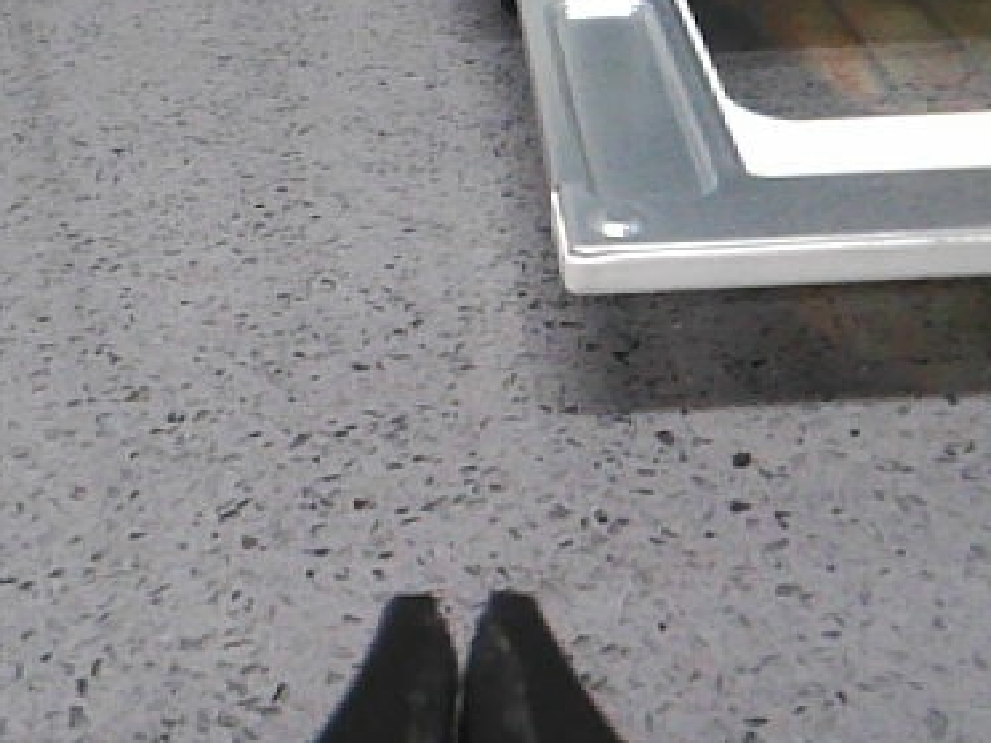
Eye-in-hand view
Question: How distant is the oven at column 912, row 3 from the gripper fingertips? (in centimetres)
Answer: 26.7 centimetres

